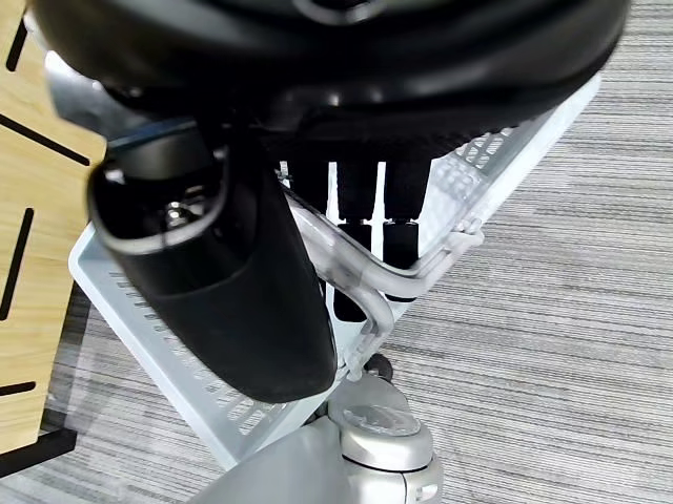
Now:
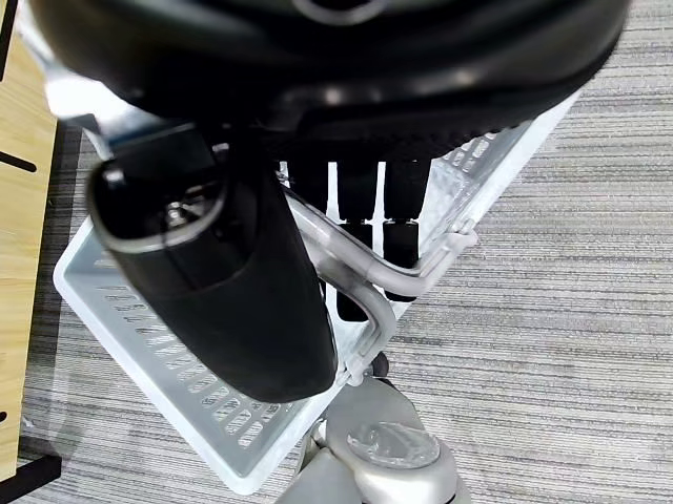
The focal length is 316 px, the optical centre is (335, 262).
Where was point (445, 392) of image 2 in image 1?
[444, 402]
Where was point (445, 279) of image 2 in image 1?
[452, 297]
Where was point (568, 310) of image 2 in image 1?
[567, 336]
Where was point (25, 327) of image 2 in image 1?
[63, 305]
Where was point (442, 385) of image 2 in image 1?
[441, 396]
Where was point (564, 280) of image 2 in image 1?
[565, 308]
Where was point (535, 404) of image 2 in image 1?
[529, 423]
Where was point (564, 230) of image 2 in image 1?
[569, 261]
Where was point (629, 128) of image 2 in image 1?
[639, 172]
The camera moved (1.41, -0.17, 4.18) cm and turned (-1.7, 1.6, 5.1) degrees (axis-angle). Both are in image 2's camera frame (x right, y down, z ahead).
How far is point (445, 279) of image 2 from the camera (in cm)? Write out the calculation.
Match in image 1: (452, 297)
Lens distortion: small
Corrected for the turn = (452, 297) rotated by (1.7, -1.6, -5.1) degrees = (444, 277)
Disparity in y = 277 - 279 = -2 px, too small to triangulate
Depth by eye ~ 52.9 cm
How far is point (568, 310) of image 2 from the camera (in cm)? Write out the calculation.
Match in image 1: (567, 336)
Lens distortion: small
Corrected for the turn = (567, 336) rotated by (1.7, -1.6, -5.1) degrees = (558, 305)
Disparity in x = 558 - 568 = -10 px
Pixels from centre = 558 - 335 = 223 px
Depth = (focal length * move right - pixels from centre * move ahead) / disparity = (316 * 1.41 - 223 * 4.18) / (-10) = (445.56 - 932.14) / (-10) = -486.58 / (-10) = 48.7 cm
